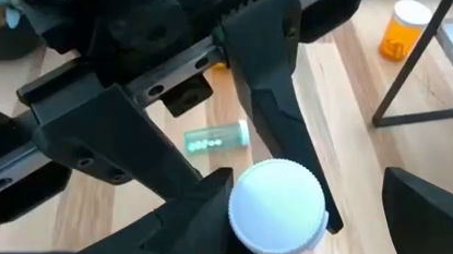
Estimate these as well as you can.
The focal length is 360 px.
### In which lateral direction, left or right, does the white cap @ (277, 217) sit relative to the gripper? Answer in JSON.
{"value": "left"}

